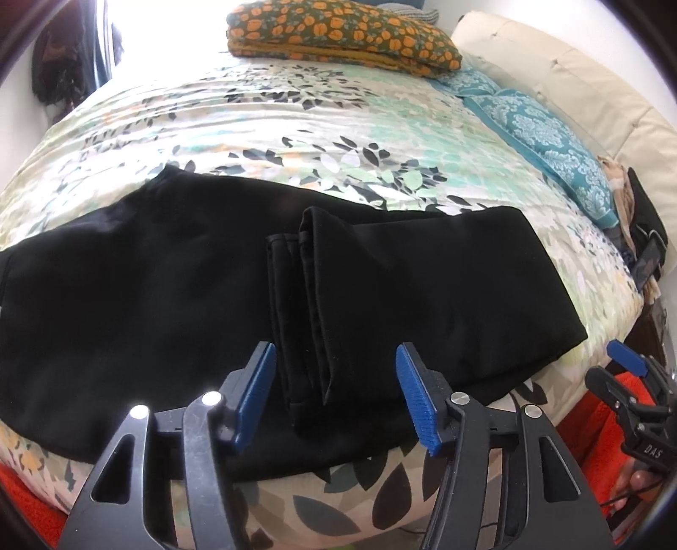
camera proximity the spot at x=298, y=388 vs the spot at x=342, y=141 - The spot at x=298, y=388
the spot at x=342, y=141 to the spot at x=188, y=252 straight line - 26.4 centimeters
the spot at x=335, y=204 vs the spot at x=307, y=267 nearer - The spot at x=307, y=267
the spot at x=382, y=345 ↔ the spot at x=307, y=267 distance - 6.3 centimeters
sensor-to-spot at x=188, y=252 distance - 16.3 centimeters
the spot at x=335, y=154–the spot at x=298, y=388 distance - 27.4 centimeters
